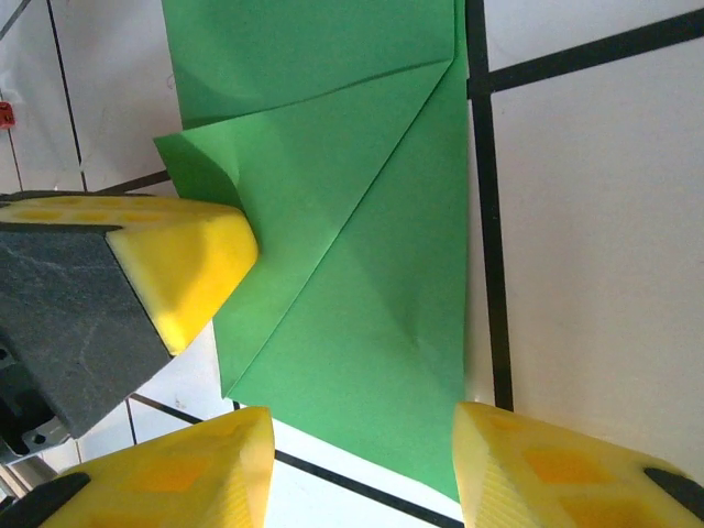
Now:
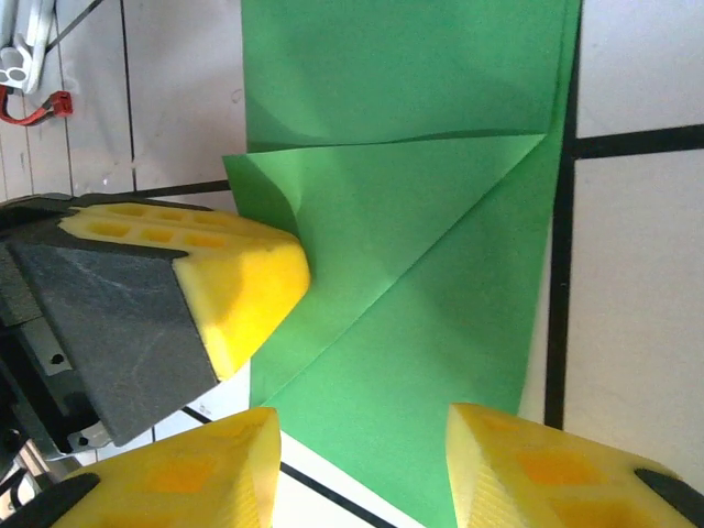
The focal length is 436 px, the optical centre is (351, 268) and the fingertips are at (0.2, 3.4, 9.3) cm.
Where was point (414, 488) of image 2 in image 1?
[382, 439]
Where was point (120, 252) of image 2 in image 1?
[49, 231]
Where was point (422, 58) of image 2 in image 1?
[334, 4]
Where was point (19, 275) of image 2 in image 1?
out of view
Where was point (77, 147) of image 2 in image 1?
[24, 159]
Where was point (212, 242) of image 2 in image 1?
[149, 218]
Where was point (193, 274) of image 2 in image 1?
[129, 247]
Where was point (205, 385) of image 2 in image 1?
[158, 362]
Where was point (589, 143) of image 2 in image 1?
[499, 75]
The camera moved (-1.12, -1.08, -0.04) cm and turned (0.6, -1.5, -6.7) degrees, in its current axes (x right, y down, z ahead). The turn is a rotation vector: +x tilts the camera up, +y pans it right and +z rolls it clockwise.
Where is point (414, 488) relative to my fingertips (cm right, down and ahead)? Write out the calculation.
In image 1: (382, 439)
Lens distortion: small
Without the rotation = (382, 439) rotated by (-0.6, 1.5, 6.7) degrees = (373, 448)
Shift in x = 373 − 414 = -41 px
Pixels from centre = 373 − 351 = 22 px
Depth = (focal length × move right − pixels from centre × move ahead) / shift = (436 × (-1.12) − 22 × (-0.04)) / (-41) = (-488.32 − (-0.88)) / (-41) = -487.44 / (-41) = 11.9 cm
Right of the camera = (x − centre x) × depth / focal length = (414 − 351) × 11.9 / 436 = 1.7 cm
Down from the camera = (y − centre y) × depth / focal length = (488 − 268) × 11.9 / 436 = 6.0 cm
Offset = (right, down, depth) − fingertips = (1.7, 6.0, 11.9) − (0.2, 3.4, 9.3) = (1.5, 2.6, 2.6) cm
Between the fingers? no
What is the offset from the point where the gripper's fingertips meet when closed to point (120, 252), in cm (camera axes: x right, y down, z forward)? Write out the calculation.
In image 1: (49, 231)
Lens distortion: small
Without the rotation = (49, 231) rotated by (-0.6, 1.5, 6.7) degrees = (72, 203)
Shift in y = 203 − 252 = -49 px
Pixels from centre = 203 − 268 = -65 px
Depth = (focal length × move down − pixels from centre × move ahead) / shift = (436 × (-1.08) − (-65) × (-0.04)) / (-49) = (-470.88 − 2.6) / (-49) = -473.48 / (-49) = 9.7 cm
Right of the camera = (x − centre x) × depth / focal length = (120 − 351) × 9.7 / 436 = -5.1 cm
Down from the camera = (y − centre y) × depth / focal length = (252 − 268) × 9.7 / 436 = -0.4 cm
Offset = (right, down, depth) − fingertips = (-5.1, -0.4, 9.7) − (0.2, 3.4, 9.3) = (-5.3, -3.8, 0.4) cm
Between the fingers? no
